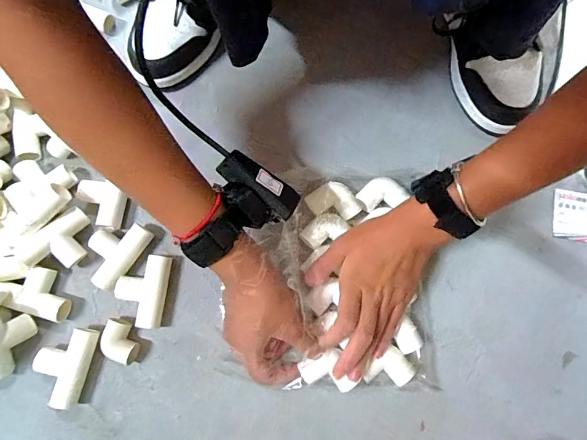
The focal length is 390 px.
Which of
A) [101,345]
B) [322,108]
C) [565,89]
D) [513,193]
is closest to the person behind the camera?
[565,89]

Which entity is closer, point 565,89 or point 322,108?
point 565,89

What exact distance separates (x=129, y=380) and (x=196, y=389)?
0.07 metres

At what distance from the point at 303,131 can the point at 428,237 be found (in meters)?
0.19

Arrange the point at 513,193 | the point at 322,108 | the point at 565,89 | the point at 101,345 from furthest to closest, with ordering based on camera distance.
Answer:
1. the point at 322,108
2. the point at 101,345
3. the point at 513,193
4. the point at 565,89

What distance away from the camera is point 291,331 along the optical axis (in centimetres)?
34.5

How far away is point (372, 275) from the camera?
35.6 cm

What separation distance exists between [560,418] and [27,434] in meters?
0.53

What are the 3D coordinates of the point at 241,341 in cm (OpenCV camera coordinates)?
(-4.5, 10.5, 34.0)

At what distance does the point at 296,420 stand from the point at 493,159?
300mm

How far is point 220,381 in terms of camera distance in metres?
0.39

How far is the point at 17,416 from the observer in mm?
387

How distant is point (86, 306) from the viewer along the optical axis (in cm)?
41.0

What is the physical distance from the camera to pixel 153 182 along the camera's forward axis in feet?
0.94

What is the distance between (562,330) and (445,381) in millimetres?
137

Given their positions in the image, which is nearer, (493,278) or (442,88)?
(493,278)

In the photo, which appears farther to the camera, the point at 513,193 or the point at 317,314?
the point at 317,314

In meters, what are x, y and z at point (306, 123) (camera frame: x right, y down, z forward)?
(0.015, -0.112, 0.452)

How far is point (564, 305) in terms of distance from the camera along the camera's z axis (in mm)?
418

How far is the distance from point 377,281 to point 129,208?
0.898ft

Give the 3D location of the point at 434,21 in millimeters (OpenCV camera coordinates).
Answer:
(158, -223, 440)

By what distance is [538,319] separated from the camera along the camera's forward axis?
1.362 ft

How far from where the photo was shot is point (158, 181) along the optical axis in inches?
11.34
